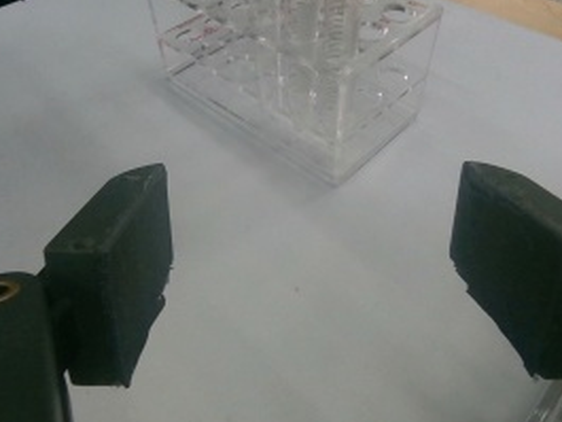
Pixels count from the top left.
(1) Roughly how far is pixel 283,100 from pixel 39,227 in the actual scene?
1: 0.529 m
2: 0.146 m
3: 0.278 m
4: 1.008 m
Solution: 2
(2) Find the distance between pixel 495,348 and the camera.
1: 0.106 m
2: 0.195 m
Solution: 2
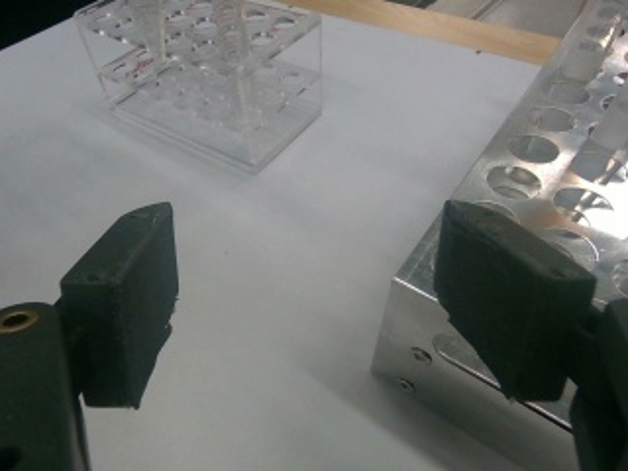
(3) Roughly how far is pixel 501,401 from pixel 67,263 in the actual scene?
1: 0.150 m
2: 0.225 m
Solution: 2
(4) Find the distance between pixel 401,201 and the camera.
1: 0.507 m
2: 0.263 m
Solution: 2
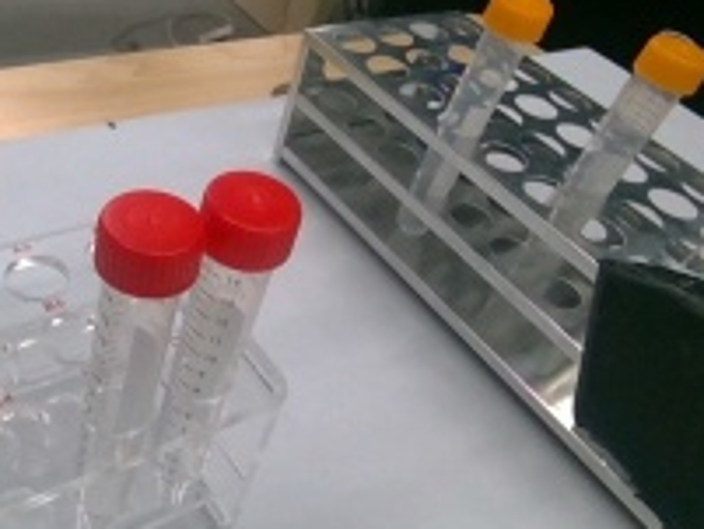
(5) Roughly how far is pixel 471,383 from pixel 89,499 in the actual scene?
1: 0.117 m
2: 0.177 m
Solution: 2
(6) Find the distance between pixel 271,26 and the camera.
1: 1.166 m
2: 3.663 m
3: 2.067 m
Solution: 3
